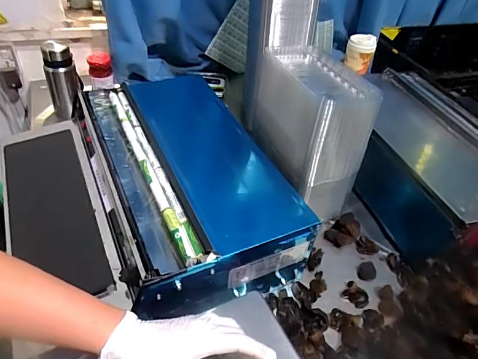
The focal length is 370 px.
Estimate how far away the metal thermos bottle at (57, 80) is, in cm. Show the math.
Endpoints: (49, 40), (70, 119)
Real size ≈ 20.7 cm
Size in pixels = √((70 − 49)² + (119 − 40)²) = 82 px
Distance from the camera = focal length × real size ÷ size in pixels = 370 × 20.7 ÷ 82 = 93.4 cm
